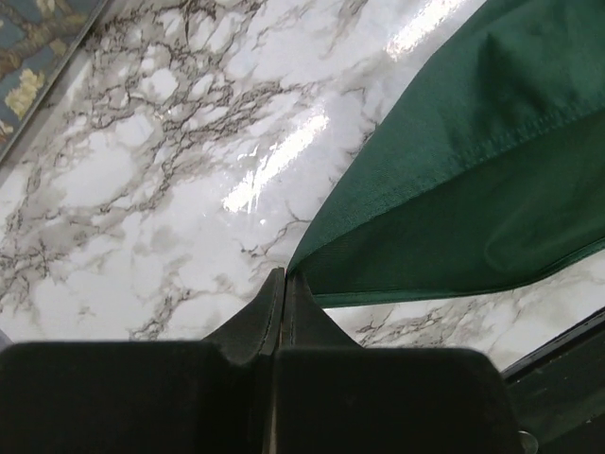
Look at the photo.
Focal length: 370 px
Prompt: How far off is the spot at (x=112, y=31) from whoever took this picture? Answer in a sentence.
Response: The distance from the camera to the spot at (x=112, y=31) is 28.2 centimeters.

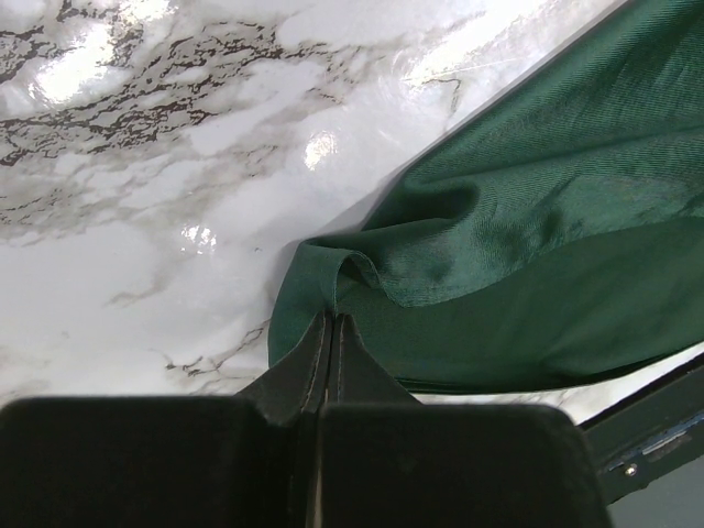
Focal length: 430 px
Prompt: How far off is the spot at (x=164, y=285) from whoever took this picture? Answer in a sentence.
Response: The distance from the camera to the spot at (x=164, y=285) is 16.1 centimeters.

